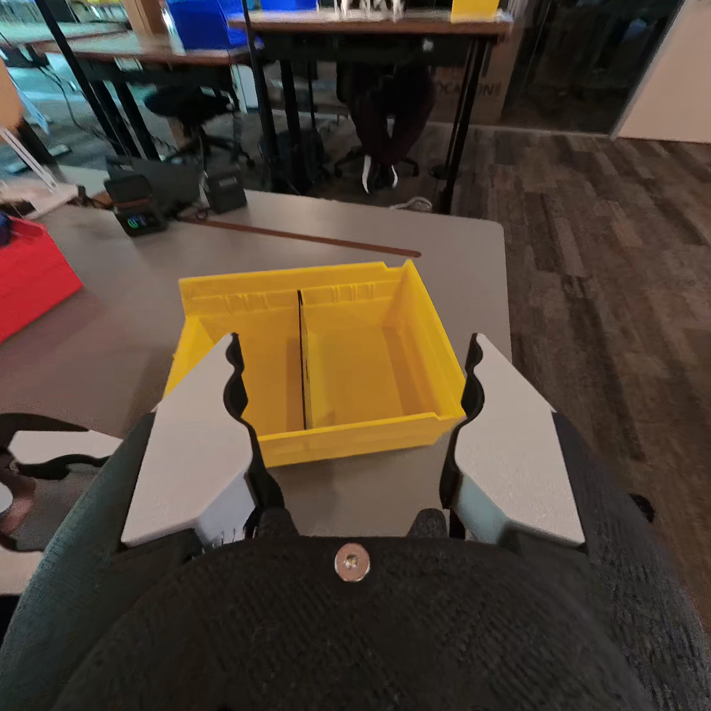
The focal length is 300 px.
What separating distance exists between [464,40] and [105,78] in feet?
6.240

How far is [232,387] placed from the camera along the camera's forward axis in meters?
0.097

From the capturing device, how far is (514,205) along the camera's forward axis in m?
2.057

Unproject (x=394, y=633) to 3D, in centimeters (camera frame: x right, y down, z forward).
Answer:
(0.6, 4.0, 4.3)

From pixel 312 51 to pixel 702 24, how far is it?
327.6 centimetres

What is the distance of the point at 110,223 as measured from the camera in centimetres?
63.4

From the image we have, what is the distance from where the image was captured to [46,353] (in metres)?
0.414

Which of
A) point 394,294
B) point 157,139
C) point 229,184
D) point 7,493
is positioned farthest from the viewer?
point 157,139

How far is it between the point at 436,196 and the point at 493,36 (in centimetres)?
95.4

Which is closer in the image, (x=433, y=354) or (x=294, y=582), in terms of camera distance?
(x=294, y=582)

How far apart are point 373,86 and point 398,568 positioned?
6.075ft

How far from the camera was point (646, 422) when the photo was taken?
41.67 inches

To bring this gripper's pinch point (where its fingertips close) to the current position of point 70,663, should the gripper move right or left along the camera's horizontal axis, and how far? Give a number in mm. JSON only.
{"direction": "left", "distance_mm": 41}

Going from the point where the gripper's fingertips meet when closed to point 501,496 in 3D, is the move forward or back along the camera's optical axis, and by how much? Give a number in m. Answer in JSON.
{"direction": "back", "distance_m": 0.090}

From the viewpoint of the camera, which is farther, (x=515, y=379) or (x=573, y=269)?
(x=573, y=269)

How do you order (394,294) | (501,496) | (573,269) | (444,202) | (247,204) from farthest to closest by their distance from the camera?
(444,202) > (573,269) > (247,204) > (394,294) > (501,496)

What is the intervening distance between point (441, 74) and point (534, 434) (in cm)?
414.2

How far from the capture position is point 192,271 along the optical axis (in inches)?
20.85

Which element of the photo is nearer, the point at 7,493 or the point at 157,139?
the point at 7,493

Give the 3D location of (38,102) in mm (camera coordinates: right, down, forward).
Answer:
(-3883, -3094, 3652)

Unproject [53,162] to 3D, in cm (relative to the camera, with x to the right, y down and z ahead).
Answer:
(-86.0, -55.1, 85.0)

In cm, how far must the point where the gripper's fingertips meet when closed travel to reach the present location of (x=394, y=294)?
26.5

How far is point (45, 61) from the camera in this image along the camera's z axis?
5.993ft

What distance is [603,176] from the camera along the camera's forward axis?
235.0 cm

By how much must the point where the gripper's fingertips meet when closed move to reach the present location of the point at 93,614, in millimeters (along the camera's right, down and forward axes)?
(-42, 55, -106)

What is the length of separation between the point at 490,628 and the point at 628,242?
2468 millimetres

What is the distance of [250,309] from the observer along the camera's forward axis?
1.250 feet
